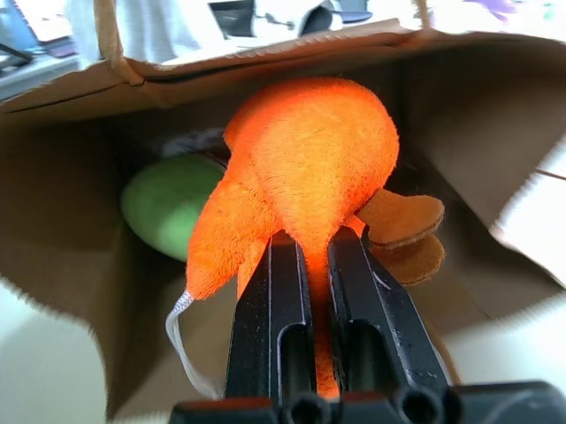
So which is further, the spot at pixel (258, 302) or the spot at pixel (317, 206)?
spot at pixel (317, 206)

Estimate the camera's range to the spot at pixel (308, 235). (Unit: inches) Just the number.
3.5

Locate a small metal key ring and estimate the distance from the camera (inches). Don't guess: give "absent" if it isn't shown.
absent

How far is the orange plush toy at (305, 160) away from the spot at pixel (281, 286) in inches? Just the number. Don't guess: give "absent" if it isn't shown.
1.5

